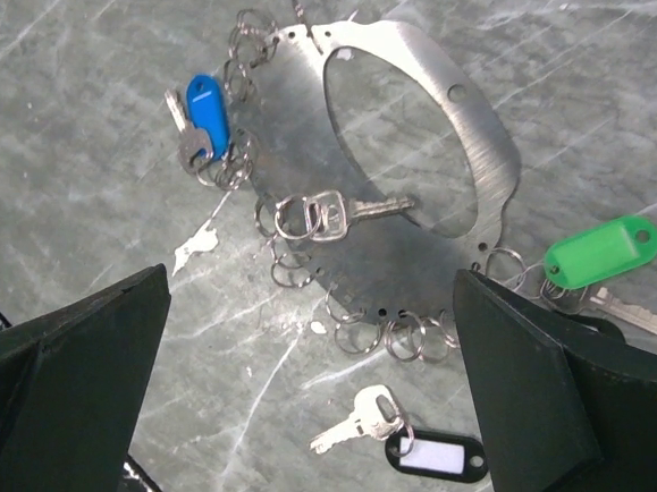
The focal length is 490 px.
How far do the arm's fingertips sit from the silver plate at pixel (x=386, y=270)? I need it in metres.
0.098 metres.

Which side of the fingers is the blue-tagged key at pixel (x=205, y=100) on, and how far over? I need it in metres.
Left: 0.064 metres.

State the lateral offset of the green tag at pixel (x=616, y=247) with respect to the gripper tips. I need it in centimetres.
Right: 13.1 centimetres.

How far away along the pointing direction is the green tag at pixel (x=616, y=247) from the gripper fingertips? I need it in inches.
1.9 inches.

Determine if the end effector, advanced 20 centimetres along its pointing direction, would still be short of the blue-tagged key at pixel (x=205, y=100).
No.

